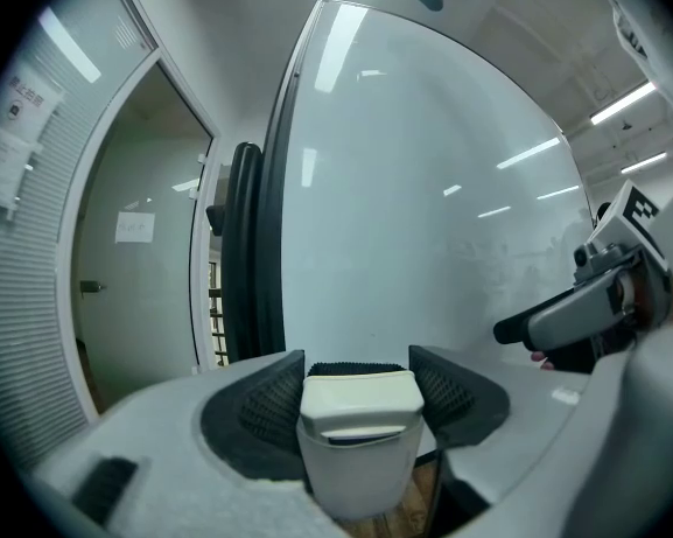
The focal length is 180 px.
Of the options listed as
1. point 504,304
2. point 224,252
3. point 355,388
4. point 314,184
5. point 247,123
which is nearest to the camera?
point 355,388

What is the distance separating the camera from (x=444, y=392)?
57mm

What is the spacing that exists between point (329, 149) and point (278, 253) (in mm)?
100

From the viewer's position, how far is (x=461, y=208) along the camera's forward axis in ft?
0.508

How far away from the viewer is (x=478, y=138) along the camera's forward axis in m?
0.169

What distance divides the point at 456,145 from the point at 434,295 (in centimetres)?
18.8

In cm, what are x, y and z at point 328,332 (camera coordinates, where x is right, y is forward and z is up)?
(-0.7, 12.9, -4.7)

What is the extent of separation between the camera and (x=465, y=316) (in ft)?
0.487

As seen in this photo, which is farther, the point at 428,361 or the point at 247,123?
the point at 247,123

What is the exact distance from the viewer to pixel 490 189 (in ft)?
0.540

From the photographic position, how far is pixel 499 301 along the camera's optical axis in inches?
6.20

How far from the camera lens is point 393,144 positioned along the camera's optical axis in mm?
147

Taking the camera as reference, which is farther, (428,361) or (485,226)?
(485,226)

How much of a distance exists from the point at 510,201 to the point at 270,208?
0.978 ft

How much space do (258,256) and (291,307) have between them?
4.3 centimetres

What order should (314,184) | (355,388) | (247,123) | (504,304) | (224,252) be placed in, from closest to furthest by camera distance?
(355,388), (224,252), (314,184), (504,304), (247,123)

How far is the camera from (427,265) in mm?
145

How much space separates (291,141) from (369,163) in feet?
0.236

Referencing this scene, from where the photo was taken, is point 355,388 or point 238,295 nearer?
point 355,388

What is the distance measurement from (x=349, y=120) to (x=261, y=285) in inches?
6.70

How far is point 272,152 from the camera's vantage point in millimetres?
126

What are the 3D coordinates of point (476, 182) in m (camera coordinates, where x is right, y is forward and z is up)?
(0.166, 0.161, 0.105)

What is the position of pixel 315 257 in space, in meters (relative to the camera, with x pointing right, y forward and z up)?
(-0.016, 0.131, 0.009)
